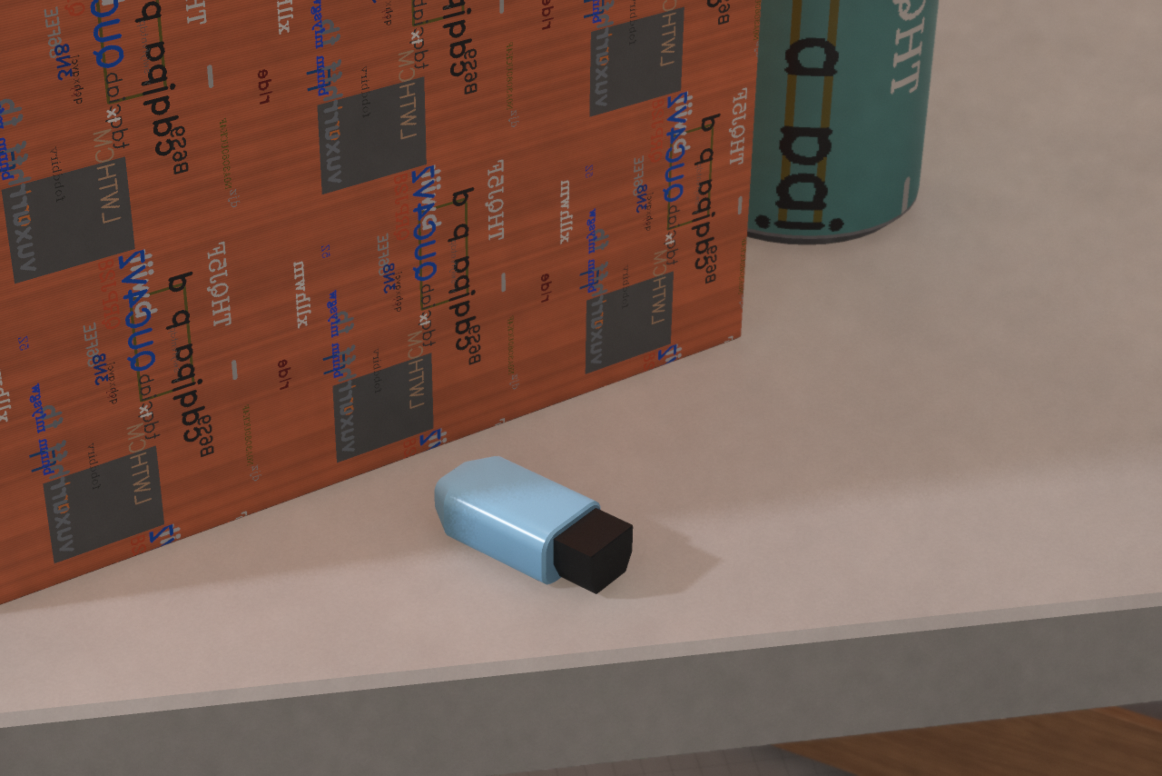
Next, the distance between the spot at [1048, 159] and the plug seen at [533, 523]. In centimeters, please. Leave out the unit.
24.1
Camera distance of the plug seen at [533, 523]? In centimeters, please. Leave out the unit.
46.3
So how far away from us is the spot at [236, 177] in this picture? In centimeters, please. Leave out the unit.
44.4
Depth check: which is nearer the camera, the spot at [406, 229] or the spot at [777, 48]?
spot at [406, 229]
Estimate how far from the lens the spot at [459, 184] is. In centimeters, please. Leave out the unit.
47.8
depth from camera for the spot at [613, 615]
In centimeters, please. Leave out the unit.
45.9
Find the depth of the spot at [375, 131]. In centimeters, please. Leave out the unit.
45.8
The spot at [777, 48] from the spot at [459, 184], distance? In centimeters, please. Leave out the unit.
11.8
